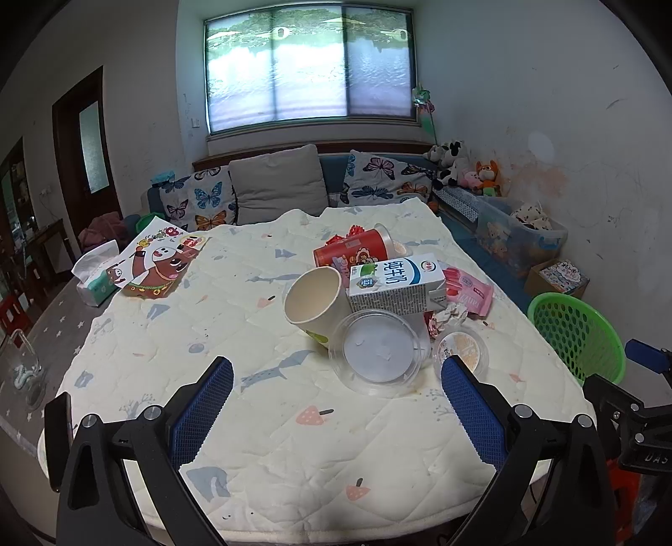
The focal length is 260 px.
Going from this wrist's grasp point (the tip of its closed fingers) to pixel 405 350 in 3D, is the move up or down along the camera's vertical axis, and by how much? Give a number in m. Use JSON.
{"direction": "down", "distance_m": 0.031}

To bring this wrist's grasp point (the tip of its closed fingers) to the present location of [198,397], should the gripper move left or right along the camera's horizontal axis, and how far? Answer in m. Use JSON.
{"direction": "left", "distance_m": 0.049}

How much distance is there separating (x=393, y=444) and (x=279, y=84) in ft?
8.775

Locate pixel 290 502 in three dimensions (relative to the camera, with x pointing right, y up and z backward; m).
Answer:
(-0.039, -0.184, -0.161)

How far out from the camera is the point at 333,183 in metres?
1.653

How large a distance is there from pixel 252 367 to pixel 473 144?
72.35 inches

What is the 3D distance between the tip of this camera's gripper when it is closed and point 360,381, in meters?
0.161

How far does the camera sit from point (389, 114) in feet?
6.894

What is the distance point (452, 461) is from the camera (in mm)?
182

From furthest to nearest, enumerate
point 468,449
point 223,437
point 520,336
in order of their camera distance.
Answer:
point 520,336, point 223,437, point 468,449

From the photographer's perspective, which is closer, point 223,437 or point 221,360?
point 221,360

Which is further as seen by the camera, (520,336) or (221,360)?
(520,336)

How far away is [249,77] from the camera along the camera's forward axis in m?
1.751

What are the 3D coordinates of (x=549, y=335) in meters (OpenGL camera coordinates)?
(0.515, -0.119, -0.455)

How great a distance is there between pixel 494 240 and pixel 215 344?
1.191 metres

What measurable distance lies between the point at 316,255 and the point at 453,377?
1.028 ft

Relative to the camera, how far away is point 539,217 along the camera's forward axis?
0.843 meters

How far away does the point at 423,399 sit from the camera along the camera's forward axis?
0.245 meters

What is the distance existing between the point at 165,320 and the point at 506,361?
20.31 inches

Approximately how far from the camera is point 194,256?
53.6 cm

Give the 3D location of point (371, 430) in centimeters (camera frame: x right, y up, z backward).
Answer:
(3.5, -14.1, -22.2)

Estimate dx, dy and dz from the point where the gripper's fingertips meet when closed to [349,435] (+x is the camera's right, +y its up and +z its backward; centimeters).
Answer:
(1.4, -10.9, -8.8)

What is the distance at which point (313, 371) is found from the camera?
0.935 feet

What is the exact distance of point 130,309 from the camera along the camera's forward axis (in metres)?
0.388

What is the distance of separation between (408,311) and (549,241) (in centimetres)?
98.5

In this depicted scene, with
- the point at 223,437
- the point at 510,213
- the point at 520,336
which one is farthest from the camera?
the point at 510,213

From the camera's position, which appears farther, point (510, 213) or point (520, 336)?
point (510, 213)
